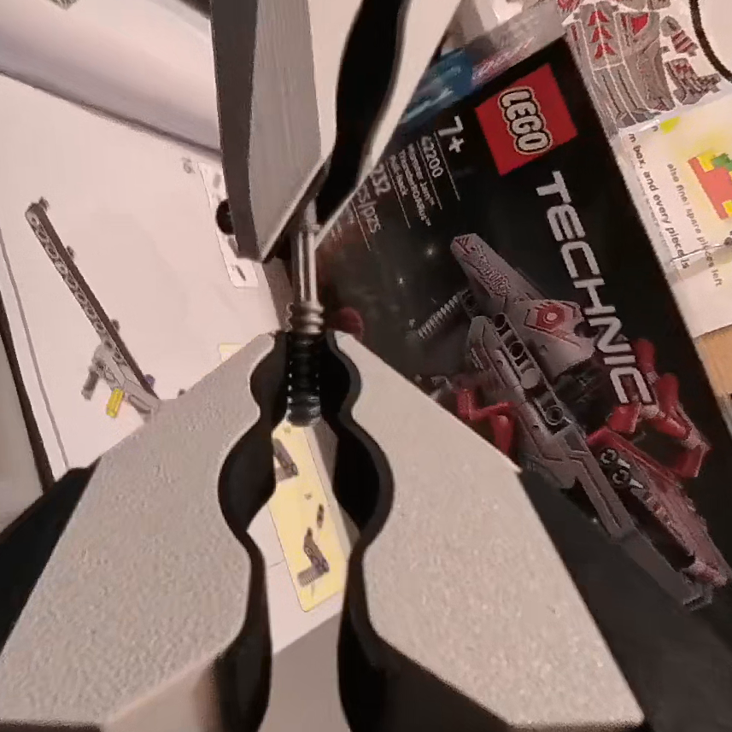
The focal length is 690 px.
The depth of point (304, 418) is 14.1 centimeters.
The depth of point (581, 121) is 25.7 centimeters.
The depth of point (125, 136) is 24.6 centimeters.
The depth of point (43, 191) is 20.3 centimeters.
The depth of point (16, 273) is 18.4 centimeters.
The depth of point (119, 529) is 8.1 centimeters.
